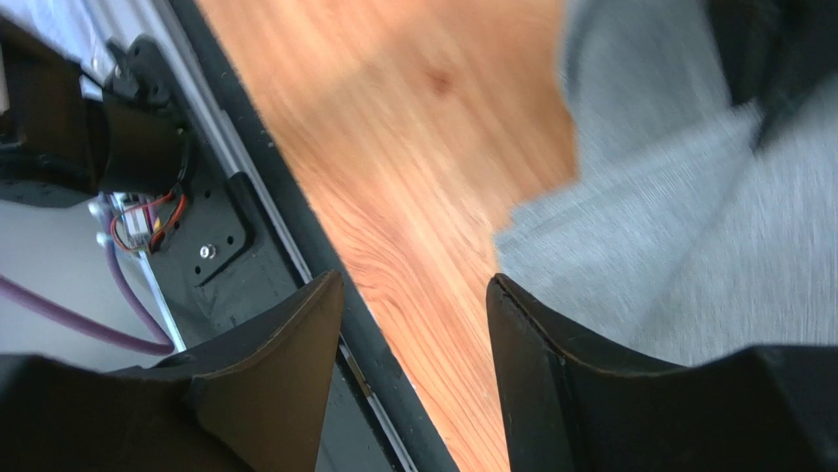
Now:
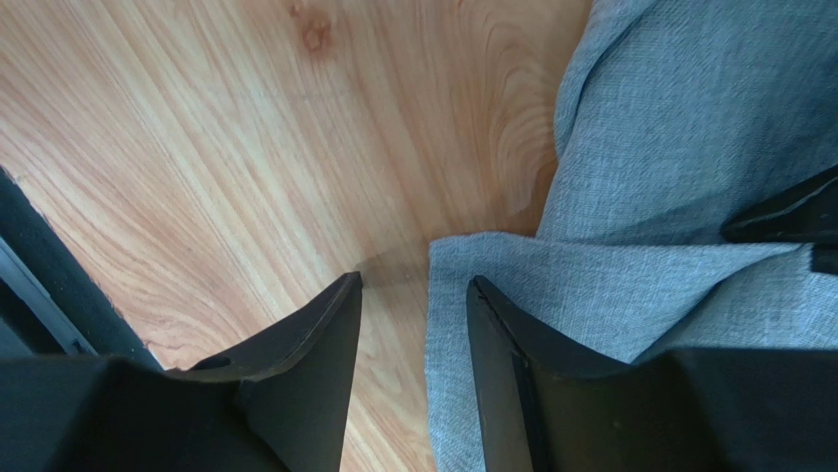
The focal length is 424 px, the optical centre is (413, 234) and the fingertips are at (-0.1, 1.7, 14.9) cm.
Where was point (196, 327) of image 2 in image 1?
[384, 270]
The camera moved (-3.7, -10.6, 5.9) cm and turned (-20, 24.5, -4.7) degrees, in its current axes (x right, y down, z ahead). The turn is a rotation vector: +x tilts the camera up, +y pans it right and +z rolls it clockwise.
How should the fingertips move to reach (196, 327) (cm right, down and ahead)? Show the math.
Same point in image 1: (384, 270)
Lens distortion: small
With the camera's turn undone = (384, 270) rotated by (20, -24.5, 4.7) degrees = (180, 100)
Shift in y = 100 − 327 = -227 px
Pixels from centre = 100 − 234 = -134 px
Depth = (focal length × move down − pixels from centre × move ahead) ÷ shift = (424 × (-10.6) − (-134) × 5.9) ÷ (-227) = (-4494.4 − (-790.6)) ÷ (-227) = -3703.8 ÷ (-227) = 16.3 cm
Right of the camera ≈ -8.5 cm
Down from the camera ≈ 3.6 cm
Offset = (right, down, depth) − fingertips = (-8.5, 3.6, 16.3) − (-0.1, 1.7, 14.9) = (-8.4, 1.9, 1.4) cm
Is that point where the fingertips would close? no
